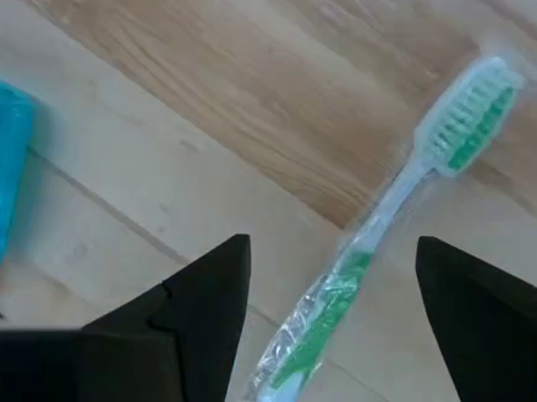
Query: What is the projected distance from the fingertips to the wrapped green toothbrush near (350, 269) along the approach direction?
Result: 18 mm
